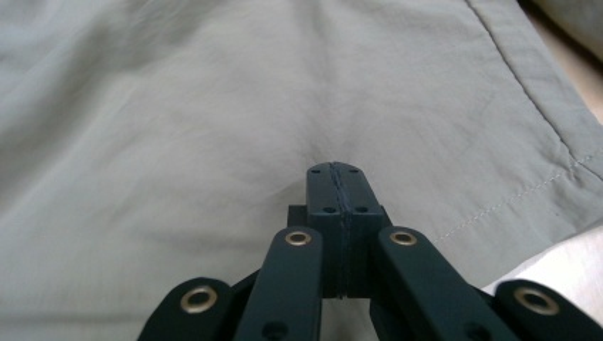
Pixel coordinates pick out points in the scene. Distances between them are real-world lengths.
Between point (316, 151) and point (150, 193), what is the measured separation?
3.19 inches

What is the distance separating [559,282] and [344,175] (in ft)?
0.382

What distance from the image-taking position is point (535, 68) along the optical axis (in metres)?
0.176

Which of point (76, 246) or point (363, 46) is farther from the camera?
point (363, 46)

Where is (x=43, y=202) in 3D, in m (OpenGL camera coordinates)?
(-0.110, -0.013, -0.130)

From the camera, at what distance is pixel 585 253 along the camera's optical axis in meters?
0.146

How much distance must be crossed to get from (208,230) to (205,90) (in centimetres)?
7.8

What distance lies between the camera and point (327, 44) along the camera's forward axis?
0.173m

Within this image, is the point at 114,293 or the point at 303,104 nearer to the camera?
the point at 114,293

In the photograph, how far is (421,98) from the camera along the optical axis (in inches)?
6.66

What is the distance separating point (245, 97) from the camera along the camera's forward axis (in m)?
0.165

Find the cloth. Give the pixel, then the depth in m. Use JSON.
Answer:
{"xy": [177, 107], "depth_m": 0.162}

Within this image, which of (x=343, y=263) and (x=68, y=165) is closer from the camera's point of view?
(x=343, y=263)

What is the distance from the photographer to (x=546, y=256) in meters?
0.143

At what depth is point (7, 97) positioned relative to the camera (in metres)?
0.150

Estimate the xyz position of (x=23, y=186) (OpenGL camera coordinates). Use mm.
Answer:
(-126, -7, -139)

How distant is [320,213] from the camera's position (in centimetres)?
8.2

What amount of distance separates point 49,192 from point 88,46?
83 mm
